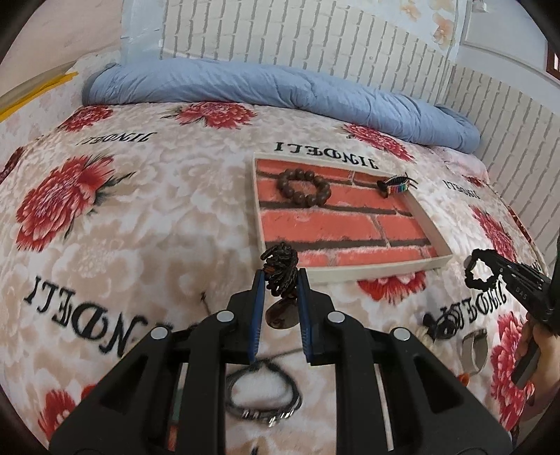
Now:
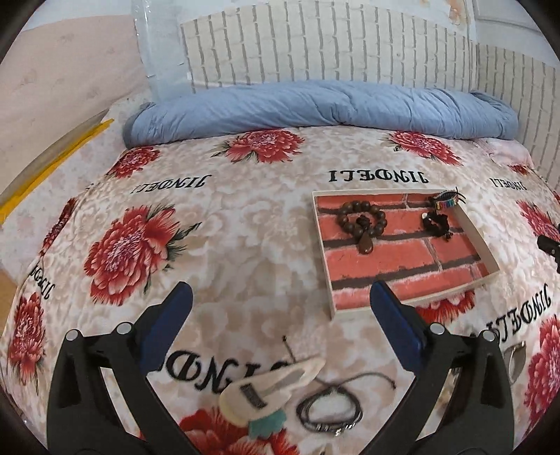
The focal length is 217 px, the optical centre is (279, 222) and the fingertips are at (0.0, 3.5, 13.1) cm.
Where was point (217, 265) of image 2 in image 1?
[142, 212]
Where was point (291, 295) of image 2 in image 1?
[216, 248]
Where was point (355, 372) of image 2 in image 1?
[289, 345]
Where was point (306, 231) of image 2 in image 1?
[242, 188]
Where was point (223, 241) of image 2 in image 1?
[153, 189]
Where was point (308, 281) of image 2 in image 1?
[237, 235]
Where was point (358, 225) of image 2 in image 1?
[298, 190]
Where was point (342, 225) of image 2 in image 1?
[281, 189]
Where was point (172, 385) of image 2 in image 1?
[75, 344]
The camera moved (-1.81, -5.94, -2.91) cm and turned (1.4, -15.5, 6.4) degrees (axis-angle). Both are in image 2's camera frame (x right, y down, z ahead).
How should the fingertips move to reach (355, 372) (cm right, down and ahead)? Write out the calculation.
Match in image 1: (289, 345)
Lens distortion: too large to triangulate
Depth by eye ≈ 20.4 cm
Right of the camera ≈ 9.1 cm
Down from the camera ≈ 18.1 cm
Offset = (right, down, depth) − fingertips = (9.1, 18.1, 20.4) − (0.0, 3.5, 13.1) = (9.1, 14.6, 7.3) cm
Between the fingers? no
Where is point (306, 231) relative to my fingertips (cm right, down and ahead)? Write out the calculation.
Match in image 1: (242, 188)
Lens distortion: small
Without the rotation = (242, 188) rotated by (-1.4, 15.5, -6.4) degrees = (298, 195)
Parallax in y = 195 − 231 = -36 px
Pixels from centre = 195 − 222 = -27 px
Depth = (focal length × move down − pixels from centre × move ahead) / parallax = (217 × (-5.94) − (-27) × (-2.91)) / (-36) = (-1288.98 − 78.57) / (-36) = -1367.55 / (-36) = 38.0 cm
Right of the camera = (x − centre x) × depth / focal length = (306 − 279) × 38.0 / 217 = 4.7 cm
Down from the camera = (y − centre y) × depth / focal length = (231 − 222) × 38.0 / 217 = 1.6 cm
Offset = (right, down, depth) − fingertips = (4.7, 1.6, 38.0) − (0.0, 3.5, 13.1) = (4.7, -1.9, 24.9) cm
Between the fingers? no
